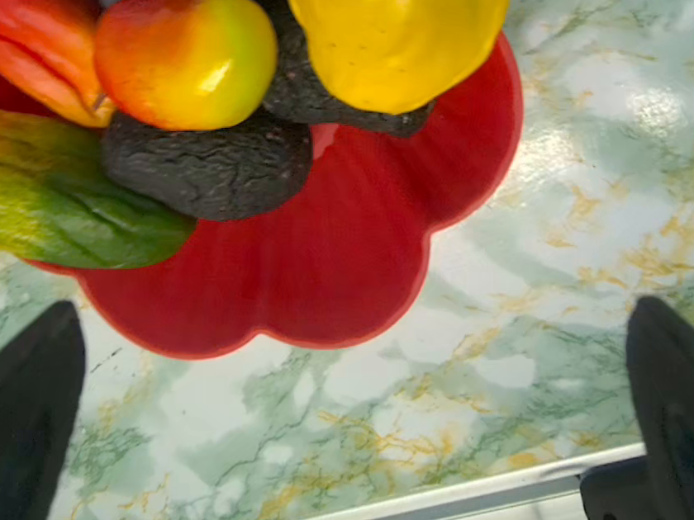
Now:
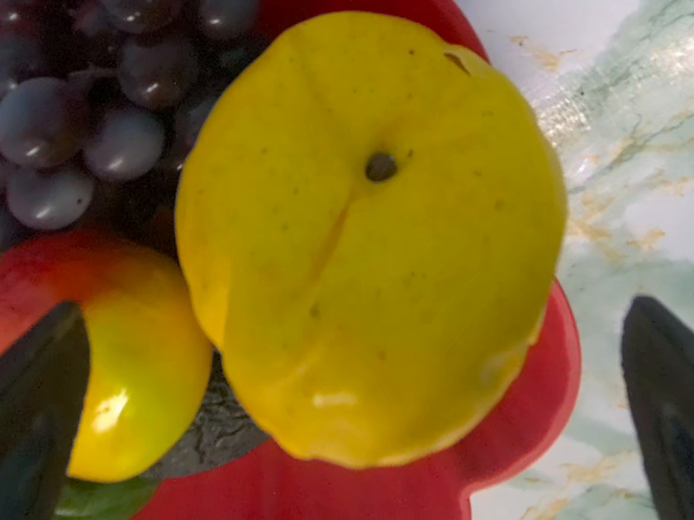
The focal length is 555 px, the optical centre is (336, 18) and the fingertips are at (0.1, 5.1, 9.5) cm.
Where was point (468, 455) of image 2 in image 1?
[429, 204]
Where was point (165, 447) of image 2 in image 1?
[240, 115]
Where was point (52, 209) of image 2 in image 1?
out of view
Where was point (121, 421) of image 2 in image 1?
[218, 87]
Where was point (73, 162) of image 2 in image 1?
out of view
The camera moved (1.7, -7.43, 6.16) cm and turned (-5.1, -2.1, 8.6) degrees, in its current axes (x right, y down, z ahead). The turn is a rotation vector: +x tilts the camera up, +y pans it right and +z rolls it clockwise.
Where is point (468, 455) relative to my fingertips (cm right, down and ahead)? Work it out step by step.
In image 1: (429, 204)
Lens distortion: small
With the camera's turn undone = (429, 204) rotated by (5.1, 2.1, -8.6) degrees = (470, 135)
Parallax in y = 135 − 455 = -320 px
Pixels from centre = 135 − 18 = 117 px
Depth = (focal length × move down − pixels from centre × move ahead) / parallax = (555 × (-7.43) − 117 × 6.16) / (-320) = (-4123.65 − 720.72) / (-320) = -4844.37 / (-320) = 15.1 cm
Right of the camera ≈ 3.6 cm
Down from the camera ≈ 11.1 cm
Offset = (right, down, depth) − fingertips = (3.6, 11.1, 15.1) − (0.1, 5.1, 9.5) = (3.5, 6.0, 5.6) cm
Between the fingers? no
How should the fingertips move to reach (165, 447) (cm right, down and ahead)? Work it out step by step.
In image 1: (240, 115)
Lens distortion: small
With the camera's turn undone = (240, 115) rotated by (5.1, 2.1, -8.6) degrees = (273, 76)
Parallax in y = 76 − 447 = -371 px
Pixels from centre = 76 − 18 = 58 px
Depth = (focal length × move down − pixels from centre × move ahead) / parallax = (555 × (-7.43) − 58 × 6.16) / (-371) = (-4123.65 − 357.28) / (-371) = -4480.93 / (-371) = 12.1 cm
Right of the camera ≈ -3.8 cm
Down from the camera ≈ 8.8 cm
Offset = (right, down, depth) − fingertips = (-3.8, 8.8, 12.1) − (0.1, 5.1, 9.5) = (-3.9, 3.7, 2.6) cm
Between the fingers? no
